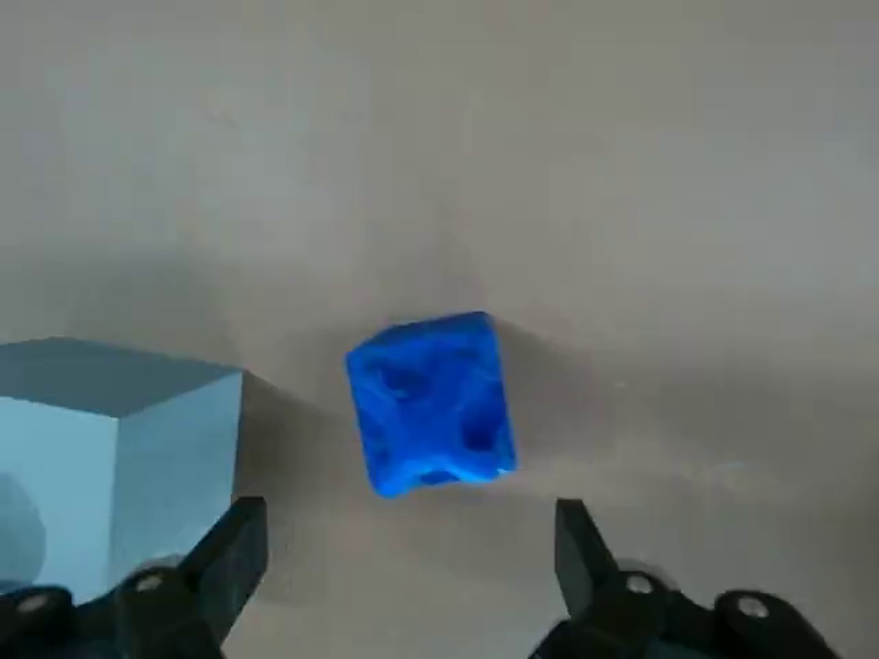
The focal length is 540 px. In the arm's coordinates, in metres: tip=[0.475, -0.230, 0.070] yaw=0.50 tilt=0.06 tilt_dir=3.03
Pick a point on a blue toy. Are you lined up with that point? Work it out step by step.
Blue toy: at (426, 378)
Where the gripper would land: (434, 439)
Offset right in the picture ≈ 0.005 m
Offset up in the picture ≈ 0.040 m
Picture right, in the arm's axes = (cos(yaw), sin(yaw)) = (cos(0.50), sin(0.50)) = (0.878, 0.479)
Picture up, in the arm's axes = (-sin(yaw), cos(yaw)) = (-0.479, 0.878)
Move = offset right · picture right + offset up · picture up = 0.005 · (0.878, 0.479) + 0.040 · (-0.479, 0.878) = (-0.015, 0.038) m
Target = tip + move = (0.475, -0.230) + (-0.015, 0.038) = (0.460, -0.192) m
Distance to move = √((-0.015)² + 0.038²) = 0.041 m
Lined up (within 0.02 m)? 0.041 ≥ 0.02, so no
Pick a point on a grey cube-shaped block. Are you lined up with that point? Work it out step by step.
Grey cube-shaped block: at (120, 438)
Where the gripper would land: (434, 439)
Offset right in the picture ≈ -0.086 m
Offset up in the picture ≈ 0.022 m
Picture right, in the arm's axes = (cos(yaw), sin(yaw)) = (cos(0.50), sin(0.50)) = (0.878, 0.479)
Picture up, in the arm's axes = (-sin(yaw), cos(yaw)) = (-0.479, 0.878)
Move = offset right · picture right + offset up · picture up = -0.086 · (0.878, 0.479) + 0.022 · (-0.479, 0.878) = (-0.086, -0.022) m
Target = tip + move = (0.475, -0.230) + (-0.086, -0.022) = (0.389, -0.252) m
Distance to move = √((-0.086)² + (-0.022)²) = 0.089 m
Lined up (within 0.02 m)? 0.089 ≥ 0.02, so no
